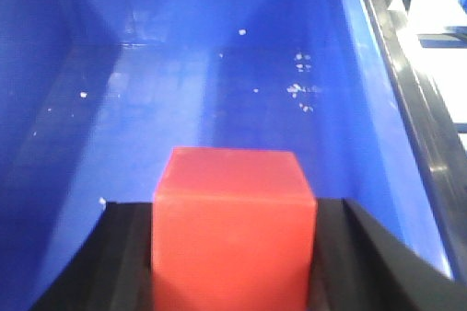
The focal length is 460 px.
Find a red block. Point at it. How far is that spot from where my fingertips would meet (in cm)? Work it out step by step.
Where the fingertips would meet: at (227, 220), depth ≈ 12.0 cm
Red block: at (233, 238), depth ≈ 9.7 cm
Forward = object depth − fingertip depth = 9.7 − 12.0 = -2.3 cm
Right of the fingertips ≈ 0.1 cm
Down from the fingertips ≈ -0.2 cm
Straight-line distance = √(forward² + right² + down²) = √((-2.3)² + 0.1² + (-0.2)²) = 2.3 cm
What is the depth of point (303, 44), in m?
0.59
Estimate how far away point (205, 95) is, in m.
0.54
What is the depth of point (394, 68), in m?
0.54
